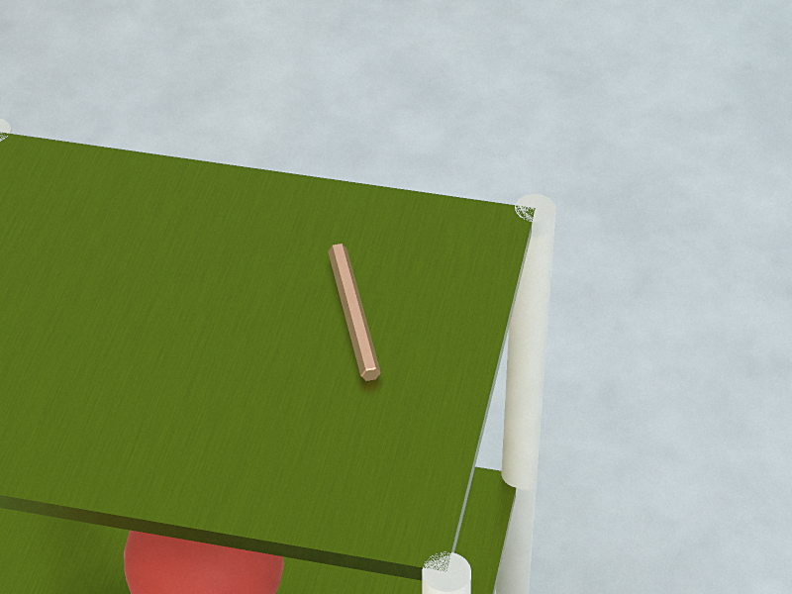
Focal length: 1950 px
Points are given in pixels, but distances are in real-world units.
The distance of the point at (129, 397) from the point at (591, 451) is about 0.591 m.
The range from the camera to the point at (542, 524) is 1.358 m.
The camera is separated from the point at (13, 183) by 0.978 m.
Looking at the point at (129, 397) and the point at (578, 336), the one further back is the point at (578, 336).
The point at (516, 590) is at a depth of 1.175 m.
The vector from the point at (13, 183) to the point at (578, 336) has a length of 0.610 m.
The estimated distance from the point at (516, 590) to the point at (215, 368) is 0.356 m.
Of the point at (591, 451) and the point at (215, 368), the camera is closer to the point at (215, 368).
